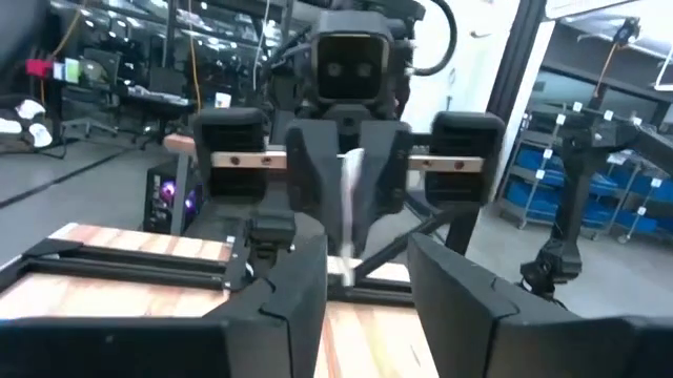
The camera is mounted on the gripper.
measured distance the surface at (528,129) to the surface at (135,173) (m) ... 5.13
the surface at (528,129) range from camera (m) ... 4.84
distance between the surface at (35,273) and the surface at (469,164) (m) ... 0.67
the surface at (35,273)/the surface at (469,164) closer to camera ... surface at (469,164)
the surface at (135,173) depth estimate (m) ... 3.74
